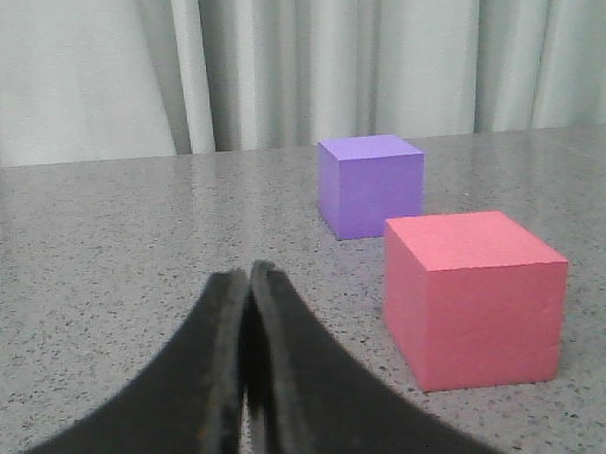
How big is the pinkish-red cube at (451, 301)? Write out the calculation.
Actual size ≈ 8.4 cm
Opposite edges: (383, 306), (564, 294)
Apparent size = √((564 − 383)² + (306 − 294)²) = 181 px
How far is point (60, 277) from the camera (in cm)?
38.0
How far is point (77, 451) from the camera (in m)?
0.057
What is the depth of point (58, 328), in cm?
32.1
